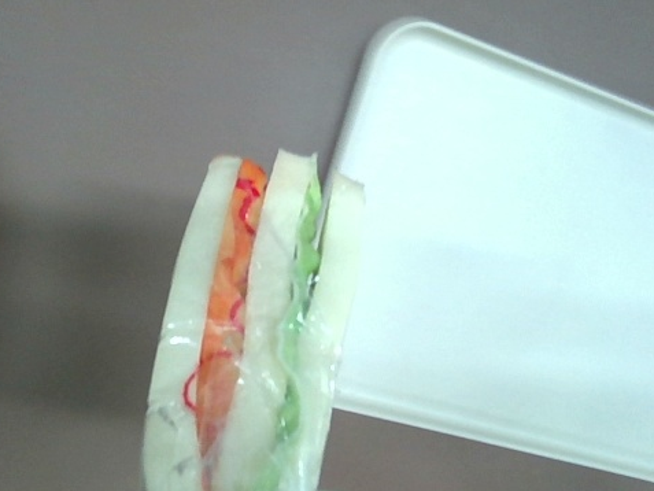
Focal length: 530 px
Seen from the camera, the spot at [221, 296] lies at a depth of 0.132 metres.
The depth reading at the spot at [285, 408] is 0.122 metres.
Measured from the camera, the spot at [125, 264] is 0.342 metres away.
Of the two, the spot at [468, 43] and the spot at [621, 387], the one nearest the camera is the spot at [468, 43].
